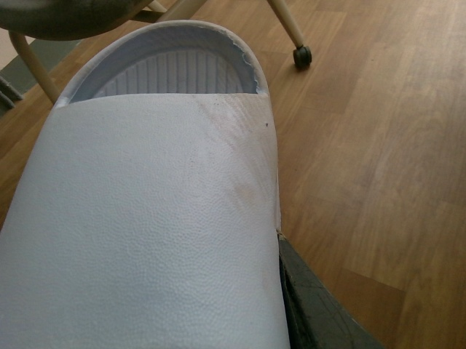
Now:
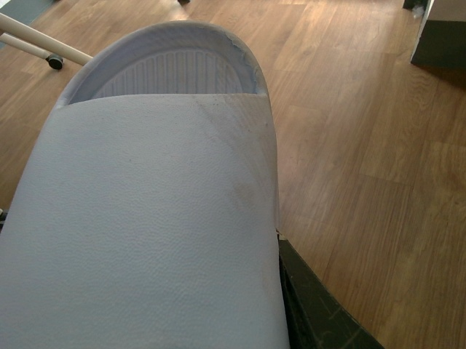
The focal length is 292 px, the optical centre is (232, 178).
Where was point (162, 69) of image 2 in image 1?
moved
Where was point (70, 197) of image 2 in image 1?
moved
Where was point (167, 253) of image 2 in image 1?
moved
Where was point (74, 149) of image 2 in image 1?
moved
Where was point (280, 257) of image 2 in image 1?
on the gripper
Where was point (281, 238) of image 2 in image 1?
on the gripper
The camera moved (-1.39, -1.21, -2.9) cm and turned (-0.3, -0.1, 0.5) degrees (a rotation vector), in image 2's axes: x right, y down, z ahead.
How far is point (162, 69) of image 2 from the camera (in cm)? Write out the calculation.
In image 1: it moved, so can't triangulate
Depth ≈ 10.0 cm
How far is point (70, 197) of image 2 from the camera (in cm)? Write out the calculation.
In image 1: it moved, so can't triangulate
Depth ≈ 6.7 cm
